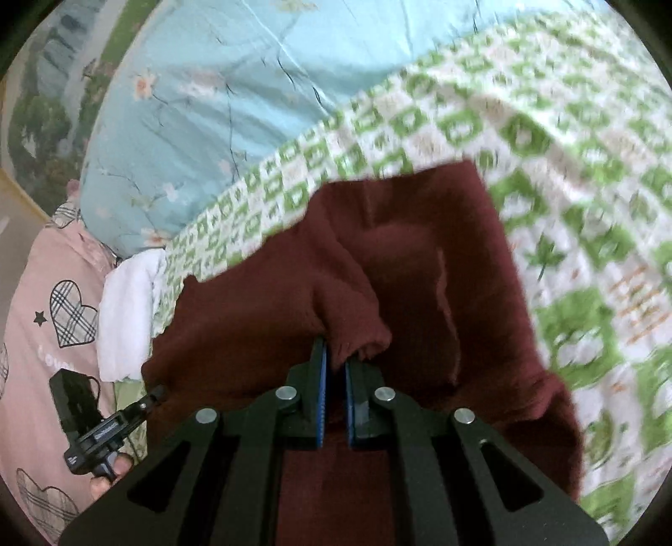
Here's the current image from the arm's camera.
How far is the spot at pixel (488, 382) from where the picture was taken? Approx. 0.082 m.
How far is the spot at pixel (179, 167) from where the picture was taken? Approx. 0.393 m.
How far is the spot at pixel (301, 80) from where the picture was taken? Approx. 0.282 m.
